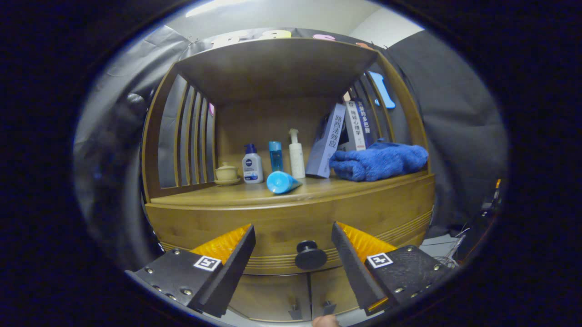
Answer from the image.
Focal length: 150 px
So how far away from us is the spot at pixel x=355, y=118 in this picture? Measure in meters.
The spot at pixel x=355, y=118 sits 0.387 m from the camera.
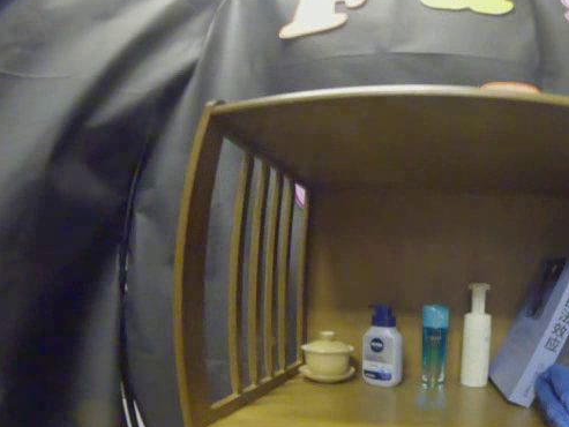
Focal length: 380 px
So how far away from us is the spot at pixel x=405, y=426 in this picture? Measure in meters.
The spot at pixel x=405, y=426 sits 0.324 m from the camera.
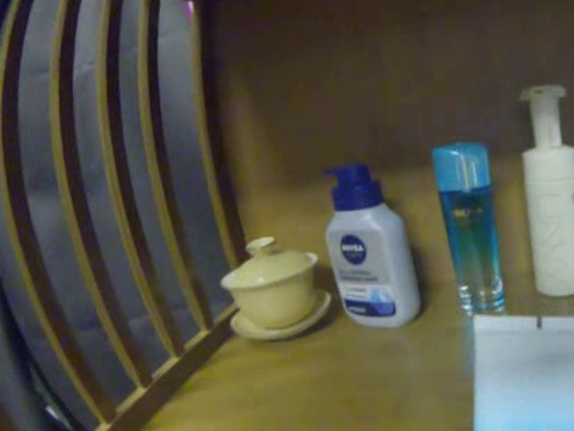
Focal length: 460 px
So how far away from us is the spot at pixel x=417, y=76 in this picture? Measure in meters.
The spot at pixel x=417, y=76 sits 0.367 m from the camera.
